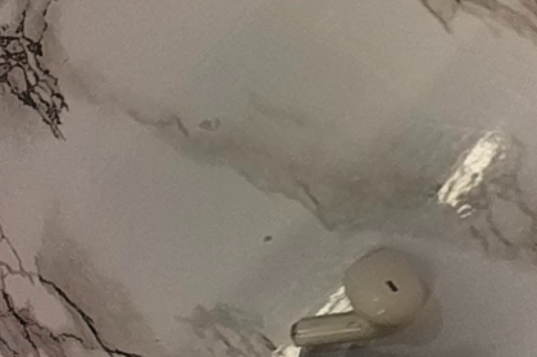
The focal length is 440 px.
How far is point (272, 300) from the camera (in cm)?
10.3
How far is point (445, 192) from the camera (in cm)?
9.8
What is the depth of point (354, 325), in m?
0.10
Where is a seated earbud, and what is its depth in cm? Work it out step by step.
Location: (383, 285)
Endpoints: (329, 345), (411, 263)
Size in the image = sqrt((411 - 329)^2 + (345 - 263)^2) = 116 px
Real size: about 2.7 cm
Depth = focal length * real size / size in the image = 440 * 2.7 / 116 = 10.2 cm
